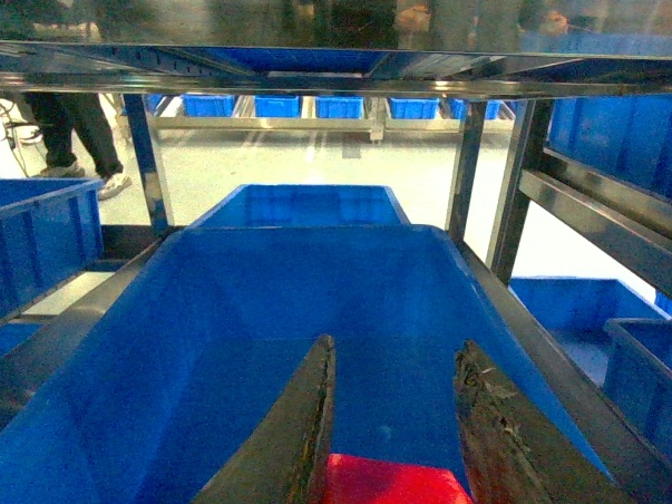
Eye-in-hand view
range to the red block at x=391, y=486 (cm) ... 7.4
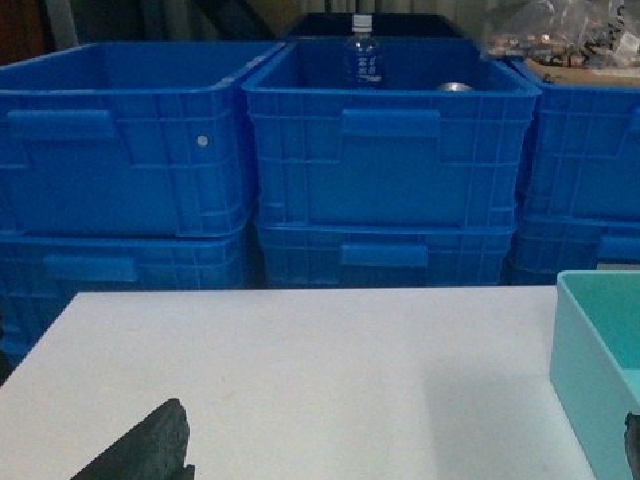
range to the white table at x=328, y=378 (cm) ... 47.9
